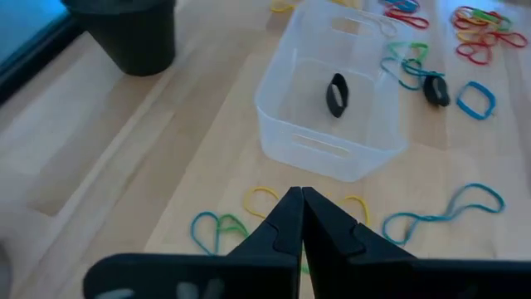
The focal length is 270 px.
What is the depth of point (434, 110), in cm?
36.2
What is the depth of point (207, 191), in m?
0.283
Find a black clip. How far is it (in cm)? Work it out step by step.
Location: (336, 109)
Opposite edges: (326, 95), (348, 95)
Size in the image = 348 - 326 = 22 px
Real size ≈ 2.8 cm
Distance from the camera = focal length × real size / size in the image = 270 × 2.8 / 22 = 34.4 cm
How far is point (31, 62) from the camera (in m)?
0.345
